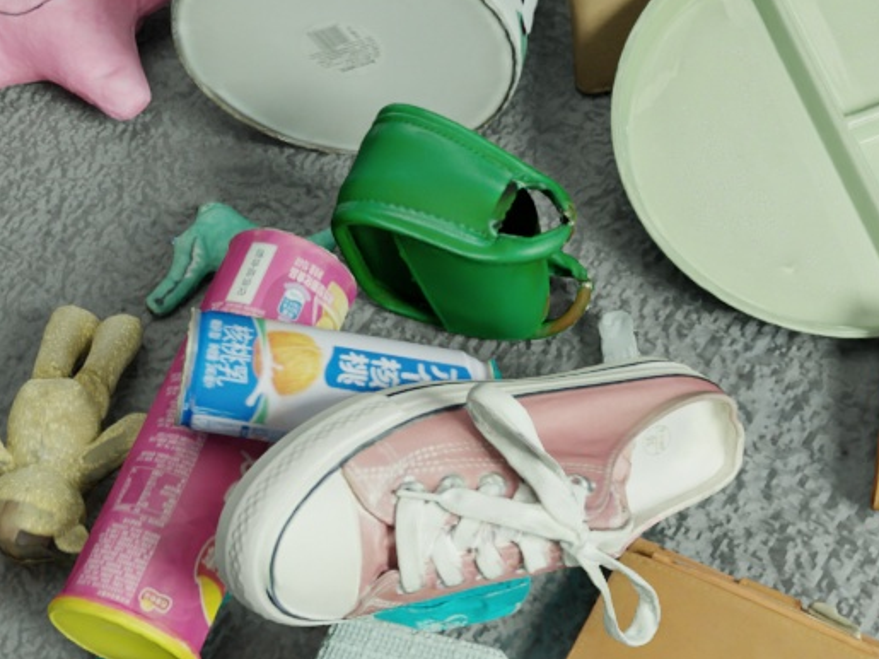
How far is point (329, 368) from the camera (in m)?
0.66
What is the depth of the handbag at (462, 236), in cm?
76.3
